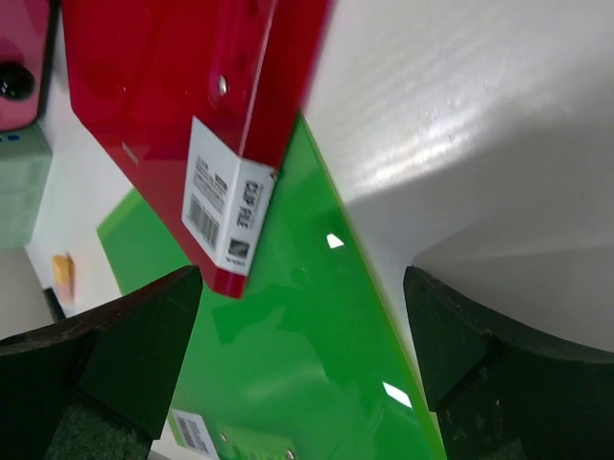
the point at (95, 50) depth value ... 26.0 cm
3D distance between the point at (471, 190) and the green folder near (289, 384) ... 16.0 cm
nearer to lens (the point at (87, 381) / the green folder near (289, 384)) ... The point at (87, 381)
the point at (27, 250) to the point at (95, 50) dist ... 56.3 cm
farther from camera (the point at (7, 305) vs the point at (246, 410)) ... The point at (7, 305)
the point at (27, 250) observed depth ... 66.2 cm
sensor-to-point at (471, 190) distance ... 12.4 cm
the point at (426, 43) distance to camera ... 11.9 cm
